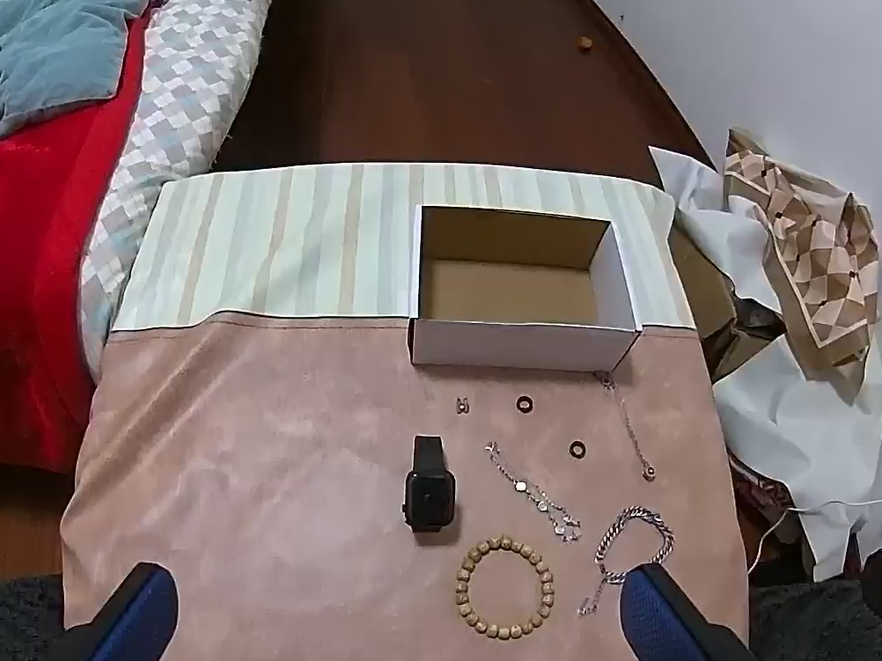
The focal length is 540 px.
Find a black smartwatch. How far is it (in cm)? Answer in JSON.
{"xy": [428, 509], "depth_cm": 36.4}
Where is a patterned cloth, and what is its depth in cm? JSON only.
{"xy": [203, 36], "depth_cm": 69.0}
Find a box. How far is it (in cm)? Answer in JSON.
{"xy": [506, 286], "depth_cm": 49.2}
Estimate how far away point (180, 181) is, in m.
0.562
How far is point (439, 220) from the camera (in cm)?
45.9
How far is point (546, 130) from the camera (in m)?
1.258
